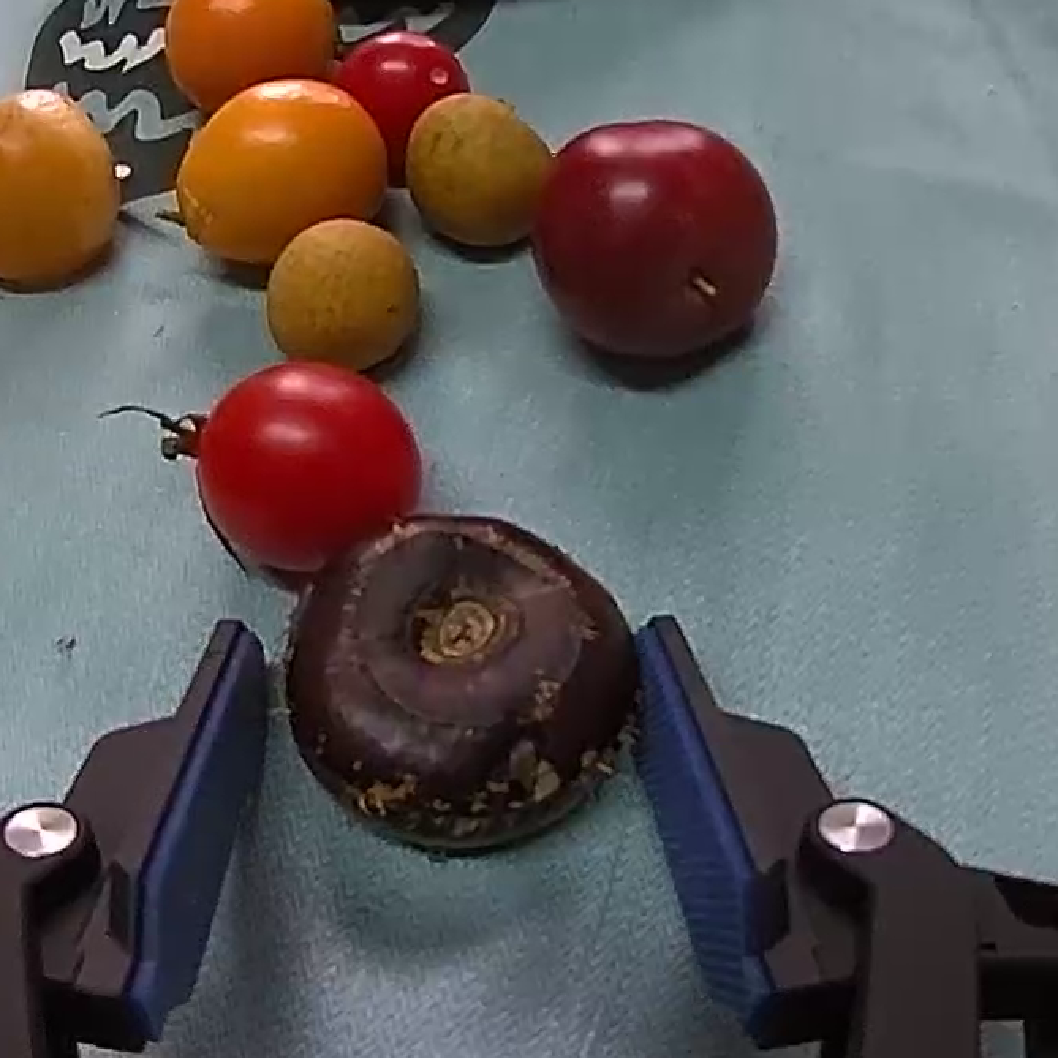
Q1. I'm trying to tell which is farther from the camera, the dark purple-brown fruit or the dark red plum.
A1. the dark red plum

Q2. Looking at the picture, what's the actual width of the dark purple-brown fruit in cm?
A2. approximately 4.1 centimeters

